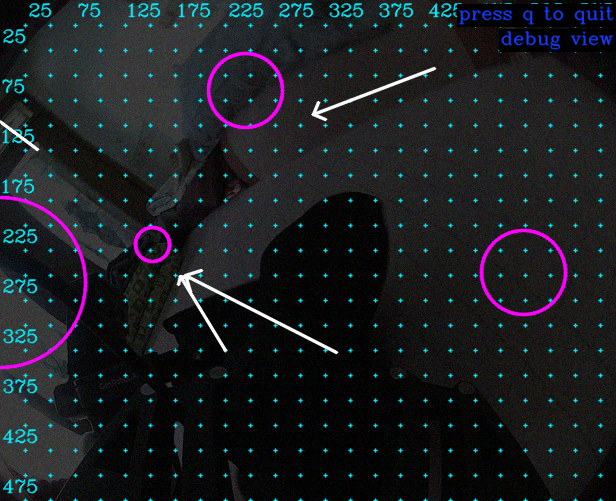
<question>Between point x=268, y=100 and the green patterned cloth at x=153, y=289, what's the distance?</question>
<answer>I get 65.8 cm.</answer>
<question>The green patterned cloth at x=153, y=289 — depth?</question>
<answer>66.5 cm, roughly.</answer>
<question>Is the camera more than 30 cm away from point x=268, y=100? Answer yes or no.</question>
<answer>yes</answer>
